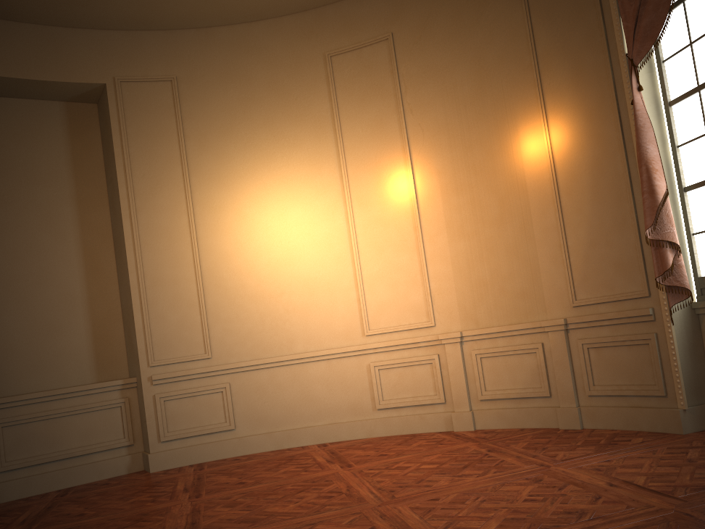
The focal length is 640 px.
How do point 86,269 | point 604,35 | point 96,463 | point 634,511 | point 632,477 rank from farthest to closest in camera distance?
point 86,269 → point 96,463 → point 604,35 → point 632,477 → point 634,511

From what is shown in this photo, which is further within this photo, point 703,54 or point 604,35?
point 604,35

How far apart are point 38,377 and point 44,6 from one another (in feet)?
11.0

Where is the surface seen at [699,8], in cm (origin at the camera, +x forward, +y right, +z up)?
(417, 227, 168)

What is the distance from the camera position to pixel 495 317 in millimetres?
5572

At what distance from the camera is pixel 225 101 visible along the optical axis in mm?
6579

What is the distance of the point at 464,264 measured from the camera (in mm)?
5755

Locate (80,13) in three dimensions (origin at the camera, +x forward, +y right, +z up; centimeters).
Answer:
(613, -249, 230)

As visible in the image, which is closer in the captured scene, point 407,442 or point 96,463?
point 407,442

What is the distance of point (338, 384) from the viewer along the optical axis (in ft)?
20.4

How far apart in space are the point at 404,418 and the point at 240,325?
6.00ft

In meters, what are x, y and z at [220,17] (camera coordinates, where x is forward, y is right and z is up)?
(6.50, -1.29, 2.42)

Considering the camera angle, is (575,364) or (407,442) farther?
(407,442)

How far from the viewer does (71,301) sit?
640 centimetres

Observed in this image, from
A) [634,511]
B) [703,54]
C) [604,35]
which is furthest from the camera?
[604,35]

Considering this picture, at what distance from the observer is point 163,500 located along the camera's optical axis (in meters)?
4.71

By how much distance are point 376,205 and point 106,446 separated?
339cm

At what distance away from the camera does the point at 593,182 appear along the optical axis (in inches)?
191

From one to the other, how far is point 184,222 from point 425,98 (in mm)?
2610

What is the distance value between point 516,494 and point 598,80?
3.09m

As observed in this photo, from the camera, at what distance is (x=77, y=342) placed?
6.37 meters

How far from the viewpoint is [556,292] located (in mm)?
5160

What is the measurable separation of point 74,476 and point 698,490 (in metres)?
5.15
